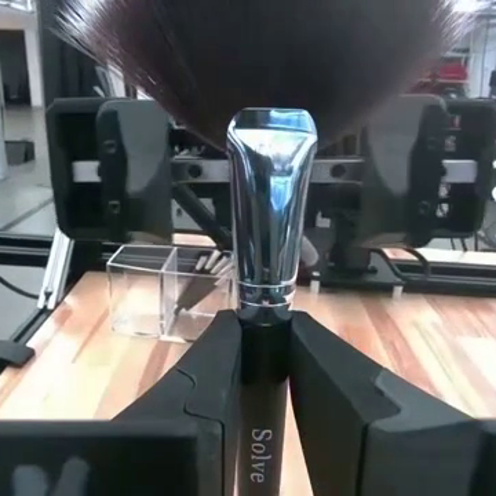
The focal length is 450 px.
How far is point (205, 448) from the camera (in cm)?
4.4
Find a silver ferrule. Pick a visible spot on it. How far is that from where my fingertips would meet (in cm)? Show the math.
Where the fingertips would meet: at (264, 327), depth ≈ 10.9 cm
Silver ferrule: at (272, 132), depth ≈ 9.1 cm
Forward = object depth - fingertip depth = 9.1 - 10.9 = -1.8 cm
Right of the fingertips ≈ 0.0 cm
Down from the fingertips ≈ -4.2 cm
Total distance = √(forward² + right² + down²) = √((-1.8)² + 0.0² + (-4.2)²) = 4.6 cm
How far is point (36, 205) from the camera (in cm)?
353.7
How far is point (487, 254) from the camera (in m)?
0.716
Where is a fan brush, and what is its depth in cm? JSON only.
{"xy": [269, 70], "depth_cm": 9.7}
